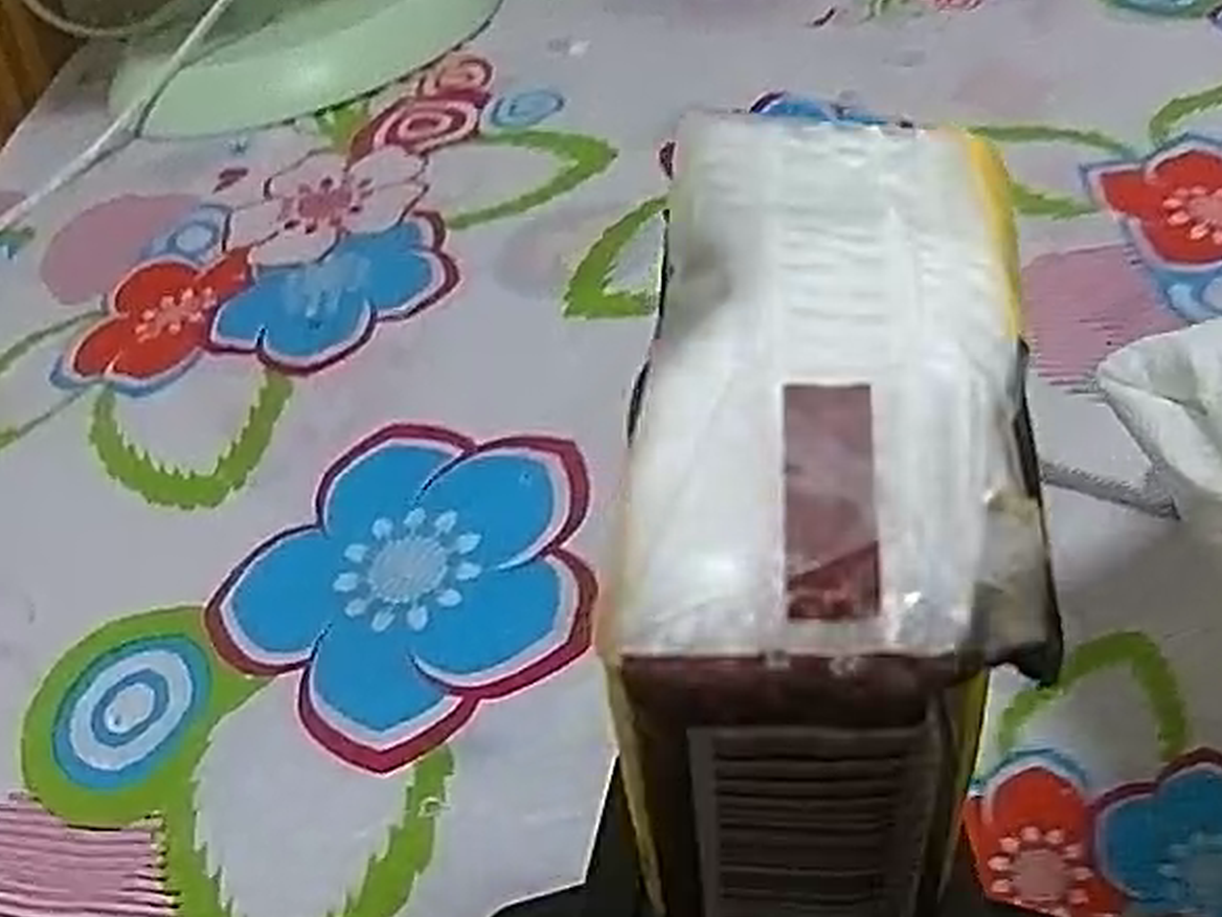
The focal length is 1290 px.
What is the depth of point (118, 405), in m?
0.319
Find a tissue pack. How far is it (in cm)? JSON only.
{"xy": [827, 465], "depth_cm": 6.8}
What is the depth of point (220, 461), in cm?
30.0
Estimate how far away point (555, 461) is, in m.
0.288
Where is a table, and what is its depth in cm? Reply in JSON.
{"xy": [379, 300], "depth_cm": 34.7}
